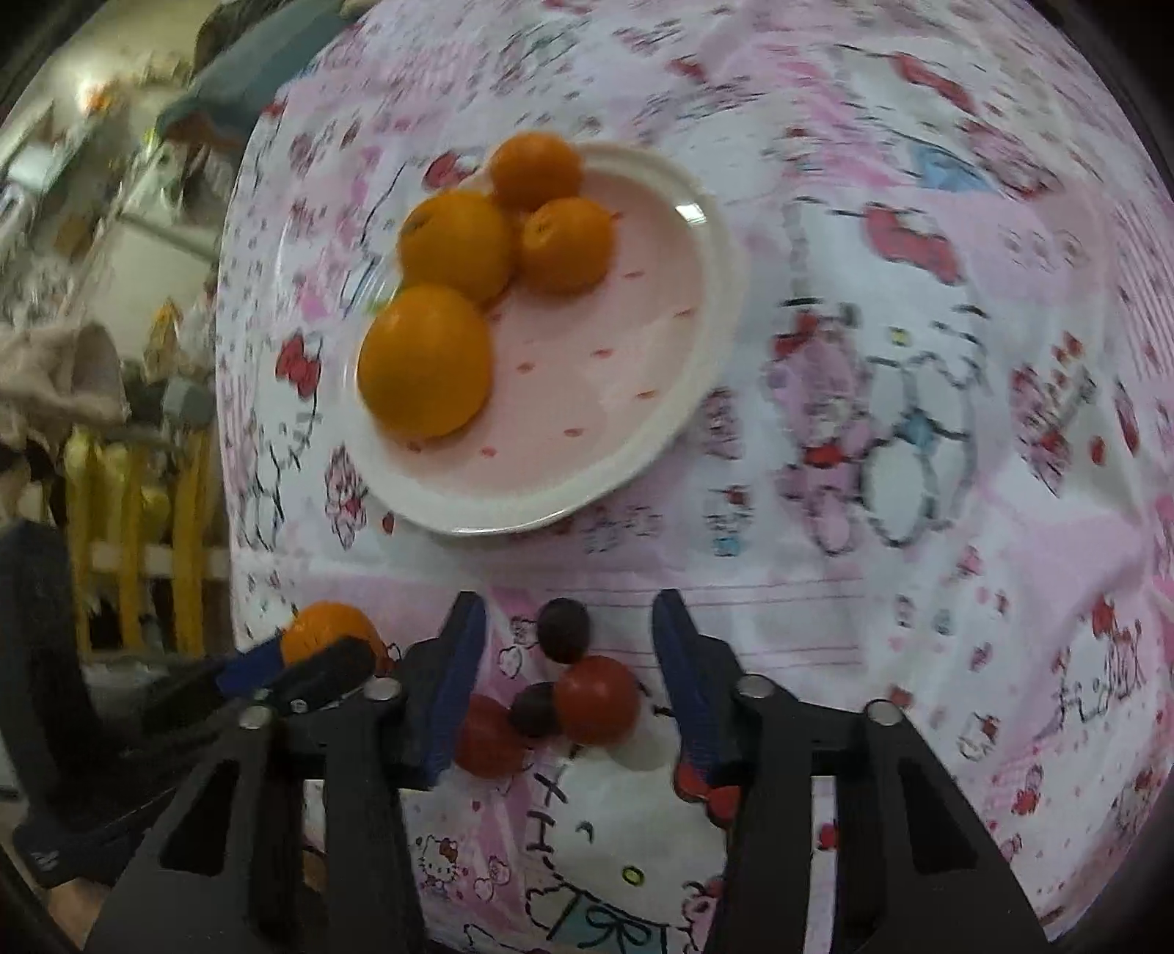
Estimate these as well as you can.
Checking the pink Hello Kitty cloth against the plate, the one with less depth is the pink Hello Kitty cloth.
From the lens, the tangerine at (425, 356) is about 6 inches away.
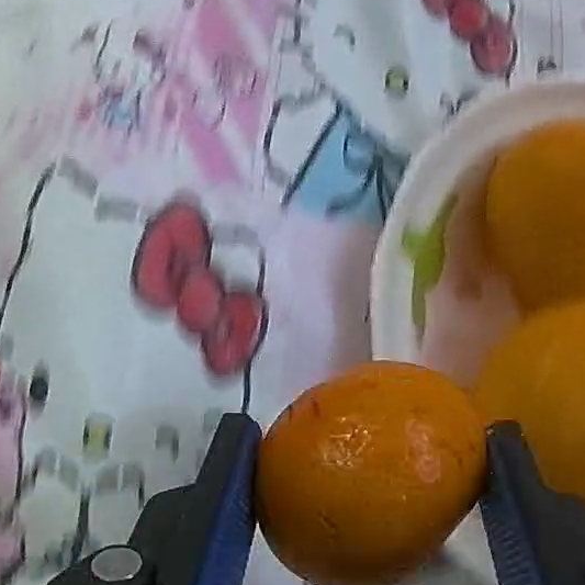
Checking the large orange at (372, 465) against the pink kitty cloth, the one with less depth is the large orange.
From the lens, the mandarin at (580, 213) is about 7 inches away.
